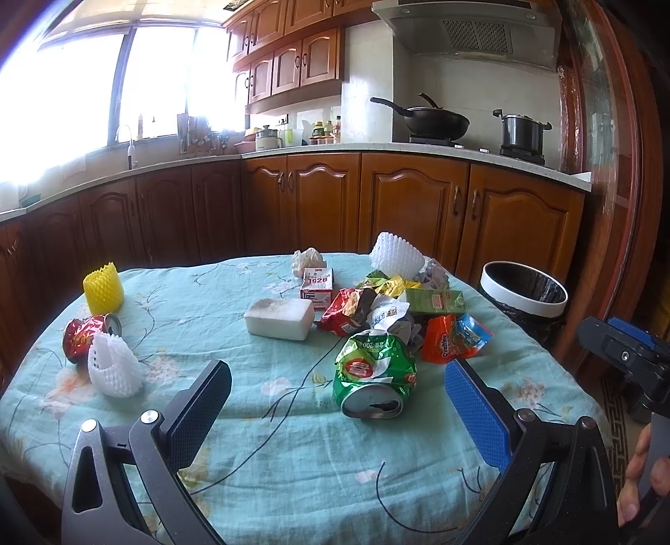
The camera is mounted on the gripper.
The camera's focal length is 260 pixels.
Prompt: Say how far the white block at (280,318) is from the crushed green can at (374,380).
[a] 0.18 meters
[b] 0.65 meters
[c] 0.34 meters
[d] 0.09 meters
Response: [a]

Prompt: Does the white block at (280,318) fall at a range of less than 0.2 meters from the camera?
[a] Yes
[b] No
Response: [b]

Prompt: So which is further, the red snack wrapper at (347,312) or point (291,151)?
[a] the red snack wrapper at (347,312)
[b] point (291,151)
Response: [b]

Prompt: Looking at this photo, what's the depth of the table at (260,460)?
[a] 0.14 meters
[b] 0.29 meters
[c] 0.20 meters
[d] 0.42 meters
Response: [c]

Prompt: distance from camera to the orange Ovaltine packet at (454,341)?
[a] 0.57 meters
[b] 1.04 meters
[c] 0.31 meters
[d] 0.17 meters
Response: [c]

